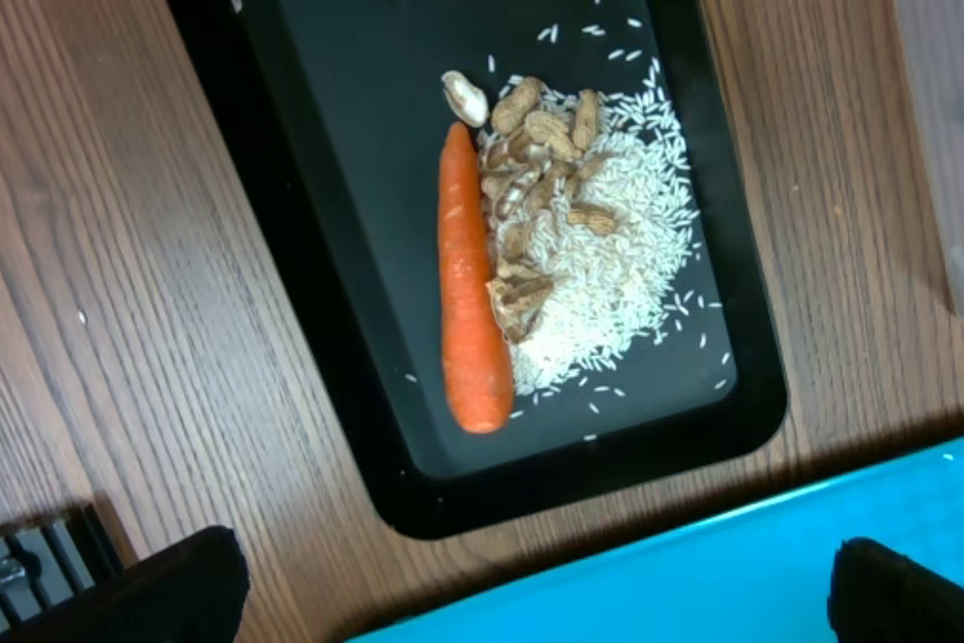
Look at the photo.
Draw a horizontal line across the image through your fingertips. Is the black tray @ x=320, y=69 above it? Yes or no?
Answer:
Yes.
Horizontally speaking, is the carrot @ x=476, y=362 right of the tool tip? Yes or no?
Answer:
No.
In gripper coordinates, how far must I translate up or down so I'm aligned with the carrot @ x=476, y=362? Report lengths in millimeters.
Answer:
Go 53 mm down.
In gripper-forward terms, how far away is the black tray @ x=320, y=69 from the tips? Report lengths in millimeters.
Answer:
Around 221 mm to go.
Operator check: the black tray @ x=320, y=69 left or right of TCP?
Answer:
Left, that's it.
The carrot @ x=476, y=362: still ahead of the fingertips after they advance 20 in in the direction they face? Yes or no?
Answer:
No.
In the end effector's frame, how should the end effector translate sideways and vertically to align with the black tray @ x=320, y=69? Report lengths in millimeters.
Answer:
Move 96 mm left and 62 mm up.
